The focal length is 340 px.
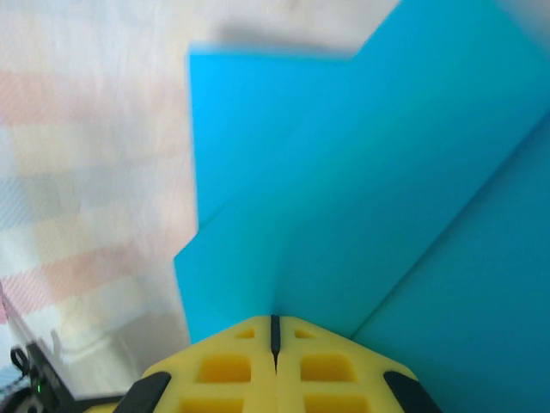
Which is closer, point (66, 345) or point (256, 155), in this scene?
point (256, 155)

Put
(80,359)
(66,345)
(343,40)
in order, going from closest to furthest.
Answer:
1. (343,40)
2. (80,359)
3. (66,345)

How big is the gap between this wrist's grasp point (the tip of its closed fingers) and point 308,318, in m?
0.014

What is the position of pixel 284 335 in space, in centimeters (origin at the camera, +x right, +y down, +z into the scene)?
(0.3, 2.9, 7.8)

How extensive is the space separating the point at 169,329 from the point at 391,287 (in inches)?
4.44

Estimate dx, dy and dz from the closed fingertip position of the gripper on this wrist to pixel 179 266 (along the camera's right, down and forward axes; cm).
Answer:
(-3.2, -1.6, 2.0)

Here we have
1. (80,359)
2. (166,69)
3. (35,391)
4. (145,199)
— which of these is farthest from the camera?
(80,359)

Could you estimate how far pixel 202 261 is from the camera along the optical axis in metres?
0.105

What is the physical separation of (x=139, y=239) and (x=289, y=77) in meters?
0.105

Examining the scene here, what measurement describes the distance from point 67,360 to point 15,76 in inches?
10.36

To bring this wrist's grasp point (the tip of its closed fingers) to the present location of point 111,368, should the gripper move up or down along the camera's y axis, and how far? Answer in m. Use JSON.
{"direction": "down", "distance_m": 0.075}

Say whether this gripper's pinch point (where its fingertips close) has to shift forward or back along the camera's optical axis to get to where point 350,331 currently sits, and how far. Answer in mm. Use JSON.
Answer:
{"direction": "back", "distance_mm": 17}

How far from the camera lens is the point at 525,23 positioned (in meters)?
0.045

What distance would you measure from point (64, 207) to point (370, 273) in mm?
203

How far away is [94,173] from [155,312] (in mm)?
72

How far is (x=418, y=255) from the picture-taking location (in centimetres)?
6.1

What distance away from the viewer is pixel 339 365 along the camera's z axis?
0.070m

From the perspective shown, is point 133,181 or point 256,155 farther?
point 133,181

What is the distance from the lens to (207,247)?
102 millimetres

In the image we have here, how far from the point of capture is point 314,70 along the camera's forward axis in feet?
0.217

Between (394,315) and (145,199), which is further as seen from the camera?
(145,199)

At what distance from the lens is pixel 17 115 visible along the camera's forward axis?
22.9 cm

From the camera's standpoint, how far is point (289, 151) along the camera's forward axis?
7.4 cm

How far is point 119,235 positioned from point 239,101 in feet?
0.355

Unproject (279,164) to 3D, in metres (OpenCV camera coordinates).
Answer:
(0.002, -0.010, 0.076)

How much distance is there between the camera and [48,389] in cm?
38.8

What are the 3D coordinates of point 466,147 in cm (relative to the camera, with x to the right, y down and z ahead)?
(3.0, -0.9, 5.2)
